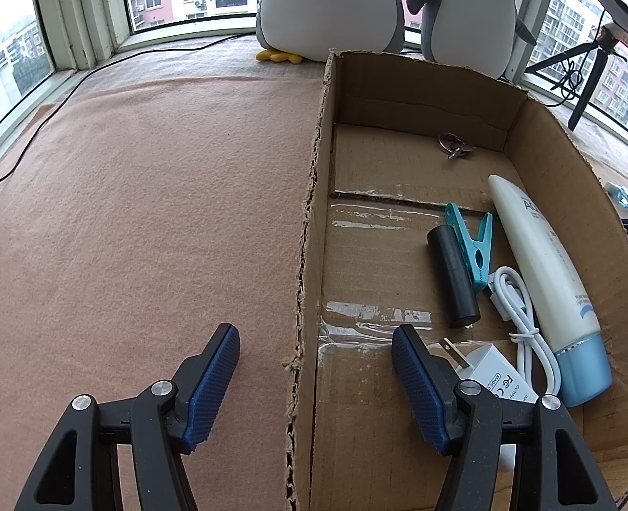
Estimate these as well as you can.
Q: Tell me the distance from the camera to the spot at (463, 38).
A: 0.254 m
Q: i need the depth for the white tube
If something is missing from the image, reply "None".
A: 0.121 m
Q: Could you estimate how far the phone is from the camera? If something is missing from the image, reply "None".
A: None
